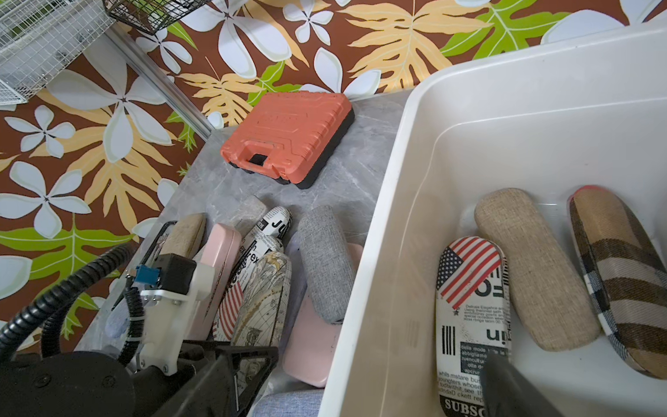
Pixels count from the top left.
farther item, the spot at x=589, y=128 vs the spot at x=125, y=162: the spot at x=125, y=162
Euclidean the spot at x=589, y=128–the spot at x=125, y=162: 898 mm
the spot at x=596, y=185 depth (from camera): 286 mm
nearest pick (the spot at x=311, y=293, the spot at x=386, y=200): the spot at x=386, y=200
